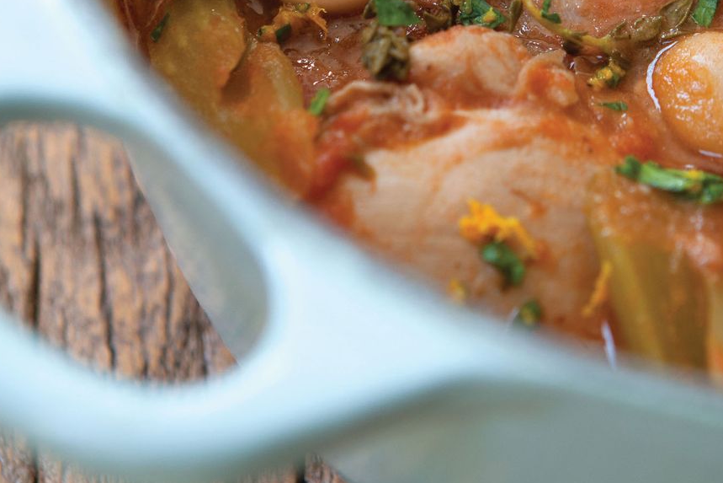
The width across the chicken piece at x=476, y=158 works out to 3.9 centimeters.
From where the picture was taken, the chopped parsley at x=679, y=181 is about 22.2 centimeters away.
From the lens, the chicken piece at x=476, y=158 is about 21.8 centimeters away.
